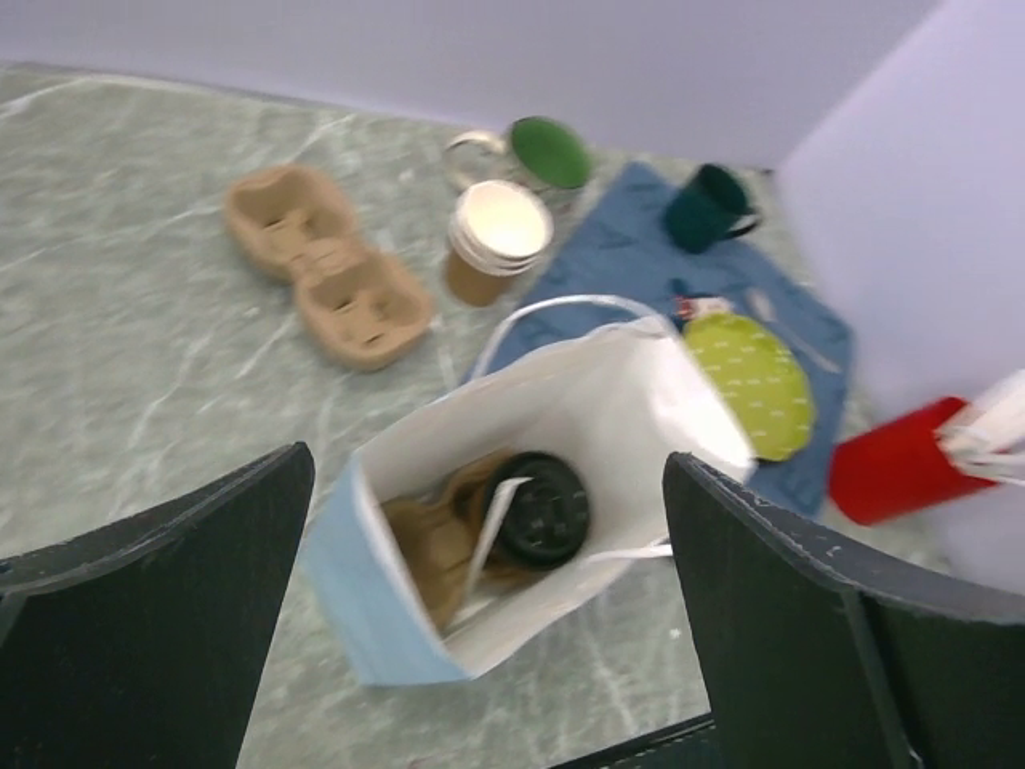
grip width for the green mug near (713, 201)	11.5 cm
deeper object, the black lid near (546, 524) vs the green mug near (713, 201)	the green mug
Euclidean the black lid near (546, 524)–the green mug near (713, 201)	57.3 cm
